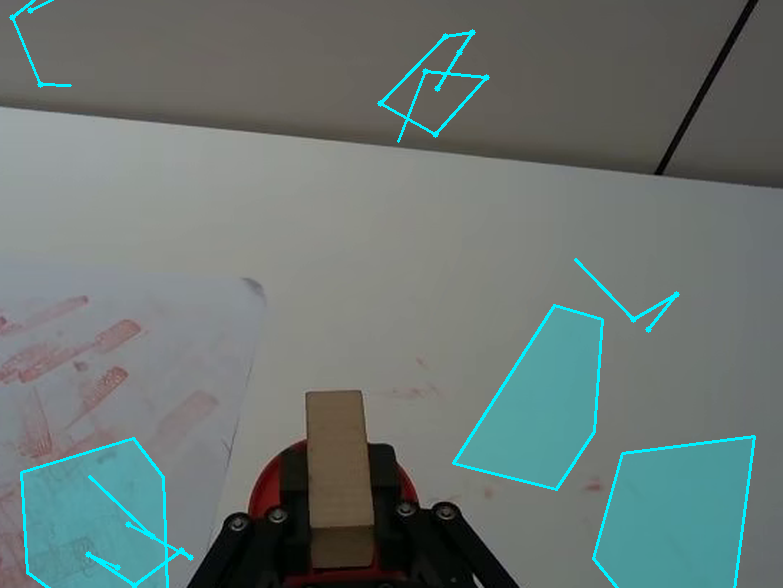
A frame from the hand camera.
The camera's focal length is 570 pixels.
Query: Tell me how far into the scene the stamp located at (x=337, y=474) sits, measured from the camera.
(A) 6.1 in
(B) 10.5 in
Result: A
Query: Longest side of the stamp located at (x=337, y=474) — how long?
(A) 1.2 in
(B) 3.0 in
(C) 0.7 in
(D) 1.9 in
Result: D
